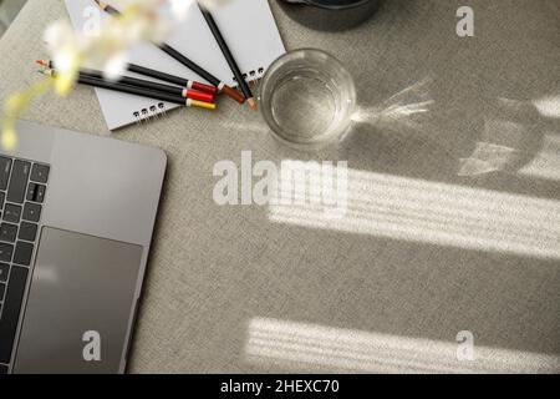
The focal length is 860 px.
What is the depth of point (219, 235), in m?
0.792
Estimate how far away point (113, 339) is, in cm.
77.1
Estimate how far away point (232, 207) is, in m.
0.793
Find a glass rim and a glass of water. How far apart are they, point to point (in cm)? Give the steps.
Glass rim: pixel (330, 132), depth ~ 77.3 cm
Glass of water: pixel (308, 99), depth ~ 79.8 cm
Gap in the image plane ~ 3.8 cm
Depth gap = 79.8 - 77.3 = 2.5 cm
Distance = sqrt(gap in the image plane**2 + depth gap**2) = sqrt(3.8**2 + 2.5**2) = 4.5 cm
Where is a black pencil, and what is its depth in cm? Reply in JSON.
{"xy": [157, 76], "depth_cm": 79.2}
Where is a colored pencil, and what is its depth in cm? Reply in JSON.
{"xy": [144, 84], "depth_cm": 79.2}
